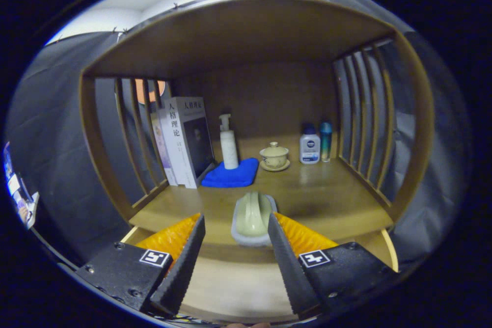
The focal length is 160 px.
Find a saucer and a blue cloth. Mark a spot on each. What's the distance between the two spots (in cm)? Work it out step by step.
Saucer: at (262, 165), depth ≈ 45.8 cm
Blue cloth: at (221, 178), depth ≈ 39.8 cm
Gap in the image plane ≈ 11.9 cm
Depth gap = 45.8 - 39.8 = 6.0 cm
Distance = √(gap in the image plane² + depth gap²) = √(11.9² + 6.0²) = 13.3 cm
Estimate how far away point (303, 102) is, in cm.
42.2
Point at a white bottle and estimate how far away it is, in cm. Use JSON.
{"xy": [308, 140], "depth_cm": 43.0}
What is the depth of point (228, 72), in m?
0.428
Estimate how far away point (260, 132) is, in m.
0.482
